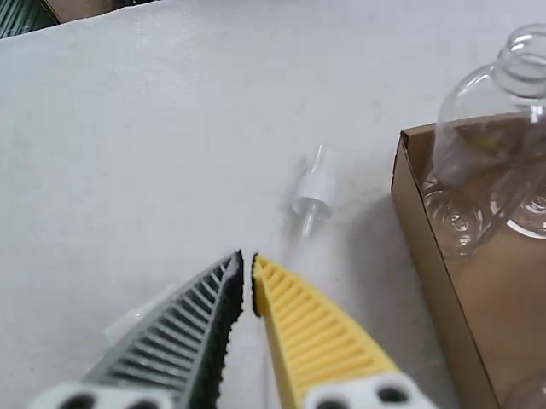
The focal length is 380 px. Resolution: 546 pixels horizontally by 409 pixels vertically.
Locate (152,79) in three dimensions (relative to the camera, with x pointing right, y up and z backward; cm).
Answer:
(-9.9, 10.3, -31.4)

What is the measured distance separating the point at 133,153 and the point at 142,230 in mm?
66

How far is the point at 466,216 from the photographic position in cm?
20.8

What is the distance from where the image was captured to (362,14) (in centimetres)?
32.2

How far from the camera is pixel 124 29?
1.172ft

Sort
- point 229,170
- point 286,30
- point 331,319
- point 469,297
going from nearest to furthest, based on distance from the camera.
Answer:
point 331,319
point 469,297
point 229,170
point 286,30

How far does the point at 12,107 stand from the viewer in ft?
1.054

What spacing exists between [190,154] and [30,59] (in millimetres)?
213

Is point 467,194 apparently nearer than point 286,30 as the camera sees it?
Yes

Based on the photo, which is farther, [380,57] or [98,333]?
[380,57]

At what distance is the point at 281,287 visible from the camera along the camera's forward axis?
118 millimetres

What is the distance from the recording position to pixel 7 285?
0.759 feet

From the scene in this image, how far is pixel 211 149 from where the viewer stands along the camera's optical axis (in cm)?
26.6

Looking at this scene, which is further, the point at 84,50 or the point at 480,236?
the point at 84,50

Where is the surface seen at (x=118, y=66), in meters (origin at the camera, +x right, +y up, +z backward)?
(-0.132, 0.120, -0.330)

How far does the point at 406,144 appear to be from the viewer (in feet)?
0.624

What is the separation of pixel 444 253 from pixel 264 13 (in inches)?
10.21

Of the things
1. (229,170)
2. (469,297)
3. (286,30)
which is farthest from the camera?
(286,30)

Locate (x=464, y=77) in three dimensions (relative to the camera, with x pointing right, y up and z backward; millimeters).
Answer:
(132, 90, -268)

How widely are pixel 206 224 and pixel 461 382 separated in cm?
15.3

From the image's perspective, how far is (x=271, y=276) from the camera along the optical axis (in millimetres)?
124

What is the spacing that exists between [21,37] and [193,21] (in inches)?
6.86

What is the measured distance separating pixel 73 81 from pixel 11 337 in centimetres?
21.4
